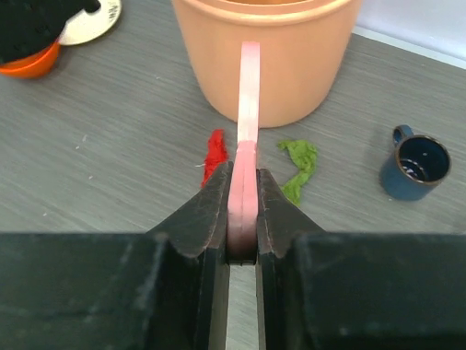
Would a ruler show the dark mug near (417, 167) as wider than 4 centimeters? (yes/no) Yes.
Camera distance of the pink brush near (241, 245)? Approx. 10.1 centimeters.
